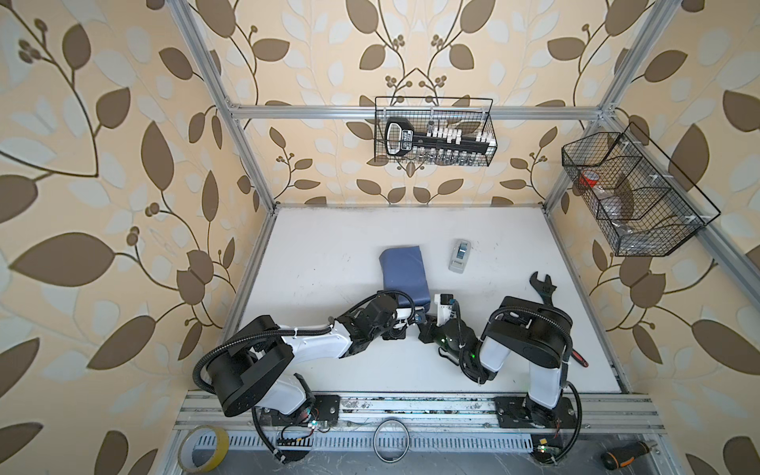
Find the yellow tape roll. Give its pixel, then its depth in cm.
(222, 448), 71.4 cm
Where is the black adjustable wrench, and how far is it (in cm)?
(545, 289), 96.7 cm
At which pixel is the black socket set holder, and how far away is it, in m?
(401, 139), 0.858 m
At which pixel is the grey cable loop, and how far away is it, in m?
(407, 450), 0.702 m
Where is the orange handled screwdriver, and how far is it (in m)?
(615, 458), 0.665 m
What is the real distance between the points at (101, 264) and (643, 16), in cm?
136.4
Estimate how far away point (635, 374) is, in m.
0.814
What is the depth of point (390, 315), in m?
0.687
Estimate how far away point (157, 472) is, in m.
0.687
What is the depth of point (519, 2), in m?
0.731
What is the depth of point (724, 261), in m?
0.574
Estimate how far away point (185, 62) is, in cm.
78.4
